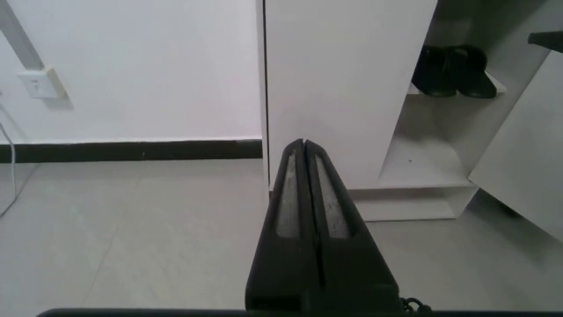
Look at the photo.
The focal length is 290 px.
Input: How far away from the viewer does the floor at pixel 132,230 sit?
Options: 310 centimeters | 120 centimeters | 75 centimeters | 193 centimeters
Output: 75 centimeters
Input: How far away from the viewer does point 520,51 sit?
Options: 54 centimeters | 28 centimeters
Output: 54 centimeters
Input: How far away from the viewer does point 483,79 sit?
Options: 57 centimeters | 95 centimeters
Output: 57 centimeters
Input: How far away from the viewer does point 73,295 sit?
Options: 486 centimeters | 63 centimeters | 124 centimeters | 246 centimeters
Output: 63 centimeters
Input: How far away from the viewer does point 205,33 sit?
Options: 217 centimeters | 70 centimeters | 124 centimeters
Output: 70 centimeters
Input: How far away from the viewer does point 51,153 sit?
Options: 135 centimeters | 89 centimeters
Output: 89 centimeters
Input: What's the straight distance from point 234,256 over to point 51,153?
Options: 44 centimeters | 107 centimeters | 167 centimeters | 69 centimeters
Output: 69 centimeters
